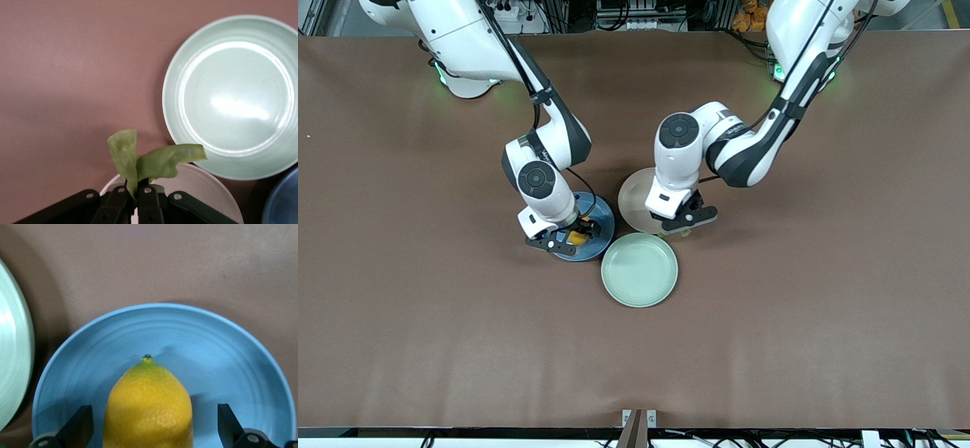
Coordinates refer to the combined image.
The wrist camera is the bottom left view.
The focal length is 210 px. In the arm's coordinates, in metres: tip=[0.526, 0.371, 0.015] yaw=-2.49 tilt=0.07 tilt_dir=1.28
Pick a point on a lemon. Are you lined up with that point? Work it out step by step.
Lemon: pixel (148, 414)
Where the gripper would land: (155, 407)
Offset right in the picture ≈ 0.001 m
Offset up in the picture ≈ 0.019 m (measured in the arm's xy plane; from this camera angle, the point appears below the landing spot)
Picture right, in the arm's axes = (cos(yaw), sin(yaw)) = (cos(-2.49), sin(-2.49)) = (-0.795, -0.606)
Picture up, in the arm's axes = (-sin(yaw), cos(yaw)) = (0.606, -0.795)
Move = offset right * picture right + offset up * picture up = 0.001 * (-0.795, -0.606) + 0.019 * (0.606, -0.795) = (0.011, -0.016) m
Target = tip + move = (0.526, 0.371) + (0.011, -0.016) = (0.537, 0.355) m
Distance to move = sqrt(0.011^2 + (-0.016)^2) = 0.019 m
Lined up (within 0.02 m)? 0.019 < 0.02, so yes
